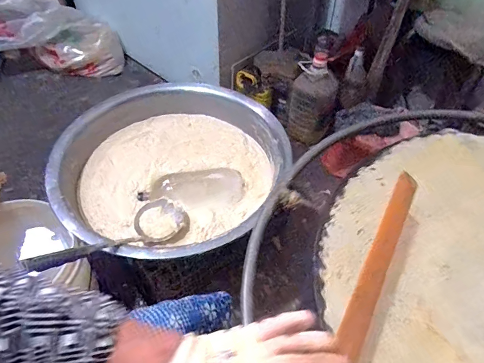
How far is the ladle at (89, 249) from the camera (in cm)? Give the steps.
Opposite edges: (22, 266), (186, 212)
Real size ≈ 33.1 cm
Apparent size = √((186 − 22)² + (266 − 212)²) = 173 px
Focal length ≈ 360 px
Distance = focal length × real size ÷ apparent size = 360 × 33.1 ÷ 173 = 68.9 cm
